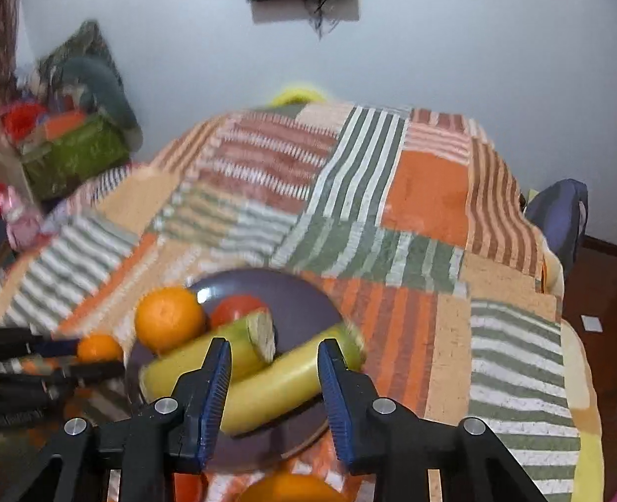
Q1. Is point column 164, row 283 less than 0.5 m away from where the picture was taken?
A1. Yes.

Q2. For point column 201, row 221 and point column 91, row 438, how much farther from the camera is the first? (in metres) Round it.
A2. Point column 201, row 221 is more remote from the camera than point column 91, row 438 by 0.34 m.

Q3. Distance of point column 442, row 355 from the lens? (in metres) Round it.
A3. Along the camera's viewing axis, point column 442, row 355 is 0.22 m out.

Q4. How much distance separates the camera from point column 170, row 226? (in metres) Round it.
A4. The camera sees point column 170, row 226 at a depth of 0.39 m.

